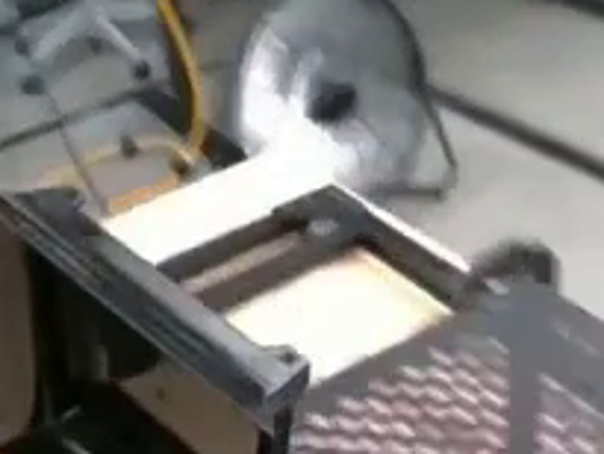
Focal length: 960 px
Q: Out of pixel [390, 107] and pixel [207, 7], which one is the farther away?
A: Pixel [207, 7].
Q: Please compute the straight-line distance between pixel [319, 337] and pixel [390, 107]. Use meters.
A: 1.67 m.
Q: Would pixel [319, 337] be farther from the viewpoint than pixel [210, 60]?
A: Nope.
